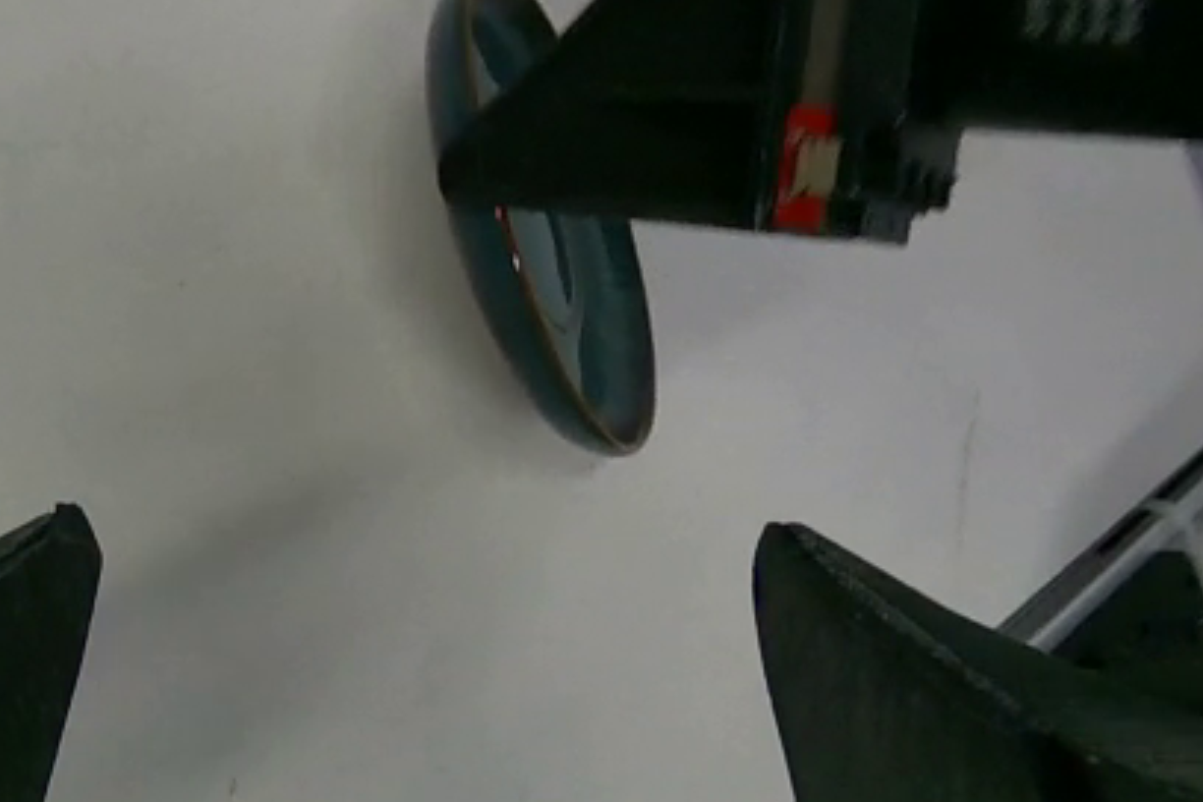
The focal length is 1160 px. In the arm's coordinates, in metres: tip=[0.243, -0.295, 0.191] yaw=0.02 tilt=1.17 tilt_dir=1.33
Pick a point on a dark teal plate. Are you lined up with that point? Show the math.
Dark teal plate: at (594, 296)
Where the gripper would land if lowered vertically: (100, 595)
Gap right in the image ≈ 0.136 m
Gap up in the image ≈ 0.095 m
Image right, in the arm's axes = (cos(yaw), sin(yaw)) = (cos(0.02), sin(0.02)) = (1.000, 0.020)
Image up, in the arm's axes = (-sin(yaw), cos(yaw)) = (-0.020, 1.000)
Move = gap right × image right + gap up × image up = 0.136 × (1.000, 0.020) + 0.095 × (-0.020, 1.000) = (0.134, 0.098) m
Target = tip + move = (0.243, -0.295) + (0.134, 0.098) = (0.377, -0.197) m
Distance to move = √(0.134² + 0.098²) = 0.166 m
Lined up (within 0.02 m)? 0.166 ≥ 0.02, so no
